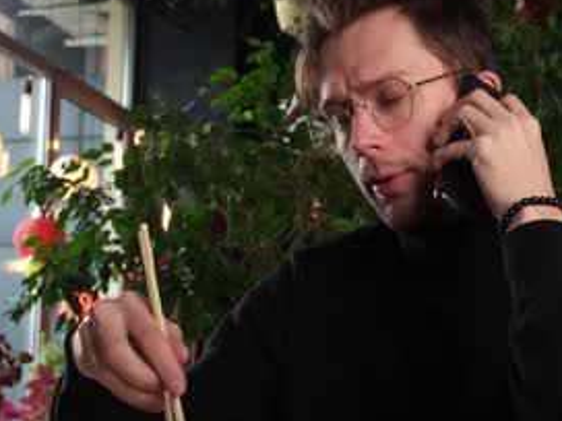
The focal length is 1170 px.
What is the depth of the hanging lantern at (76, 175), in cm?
416.0
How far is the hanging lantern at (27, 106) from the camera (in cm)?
639.5
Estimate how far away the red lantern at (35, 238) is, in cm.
576.6
